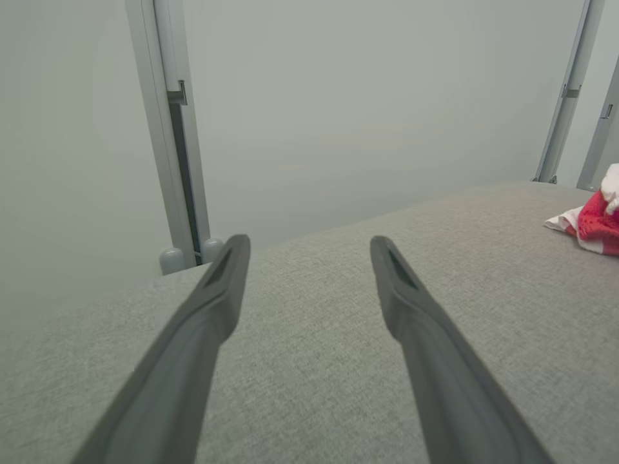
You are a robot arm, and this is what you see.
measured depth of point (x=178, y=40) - 16.6 inches
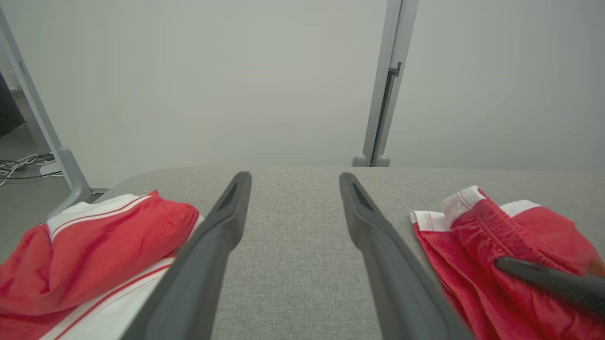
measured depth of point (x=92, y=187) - 31.1 inches
